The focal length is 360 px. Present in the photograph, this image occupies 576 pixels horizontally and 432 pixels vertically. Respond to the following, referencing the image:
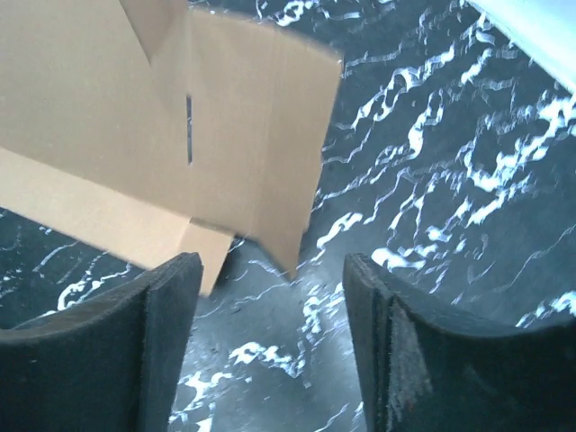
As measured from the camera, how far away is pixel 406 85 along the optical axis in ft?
1.286

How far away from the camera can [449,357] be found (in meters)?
0.064

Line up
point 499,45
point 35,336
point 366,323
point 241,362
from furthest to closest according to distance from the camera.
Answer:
point 499,45, point 241,362, point 366,323, point 35,336

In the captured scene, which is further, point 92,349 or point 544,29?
point 544,29

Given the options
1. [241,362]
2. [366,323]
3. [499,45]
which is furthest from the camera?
[499,45]

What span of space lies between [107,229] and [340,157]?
0.247 m

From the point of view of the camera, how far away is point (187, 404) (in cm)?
31.2

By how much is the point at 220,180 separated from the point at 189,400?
0.198 m

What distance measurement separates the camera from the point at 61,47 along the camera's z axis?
27.1 cm

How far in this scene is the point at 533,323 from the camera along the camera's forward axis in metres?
0.319

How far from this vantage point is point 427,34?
0.409 meters

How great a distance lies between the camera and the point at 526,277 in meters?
0.330

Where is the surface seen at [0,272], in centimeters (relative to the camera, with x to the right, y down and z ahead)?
(-29.0, 5.3, 35.2)

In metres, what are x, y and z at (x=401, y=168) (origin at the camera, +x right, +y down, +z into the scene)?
(0.117, -0.052, 0.365)

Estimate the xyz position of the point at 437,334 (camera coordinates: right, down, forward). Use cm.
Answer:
(2.9, 2.2, 6.7)

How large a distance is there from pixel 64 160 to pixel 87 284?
127 millimetres

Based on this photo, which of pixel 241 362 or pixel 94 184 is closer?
pixel 241 362

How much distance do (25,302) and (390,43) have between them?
476mm

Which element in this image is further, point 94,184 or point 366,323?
point 94,184

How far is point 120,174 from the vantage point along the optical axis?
34.1 cm

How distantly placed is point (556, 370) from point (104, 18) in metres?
0.300

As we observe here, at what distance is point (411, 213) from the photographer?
0.352 metres

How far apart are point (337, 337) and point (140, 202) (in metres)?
0.231
